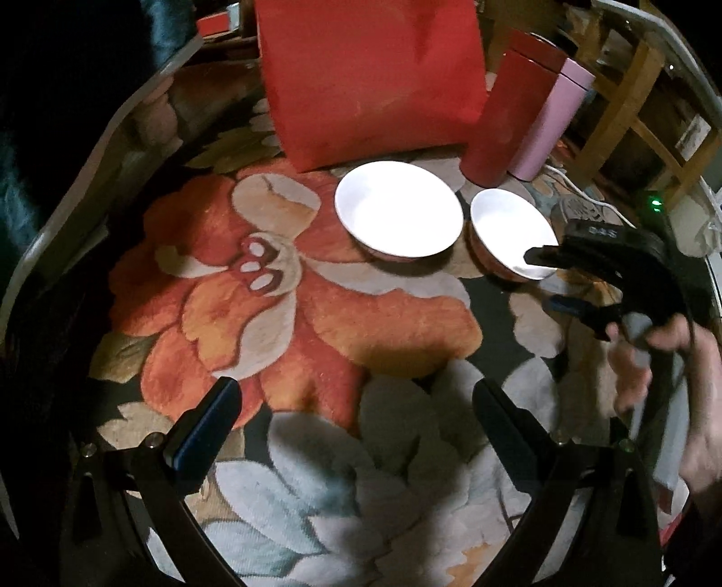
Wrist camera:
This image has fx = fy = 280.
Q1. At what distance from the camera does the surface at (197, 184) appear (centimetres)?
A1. Roughly 28.3 cm.

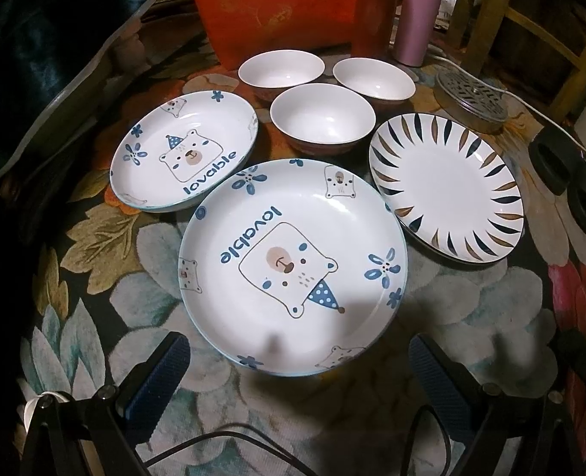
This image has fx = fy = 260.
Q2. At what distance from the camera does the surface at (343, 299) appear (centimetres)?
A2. Roughly 21.2 cm.

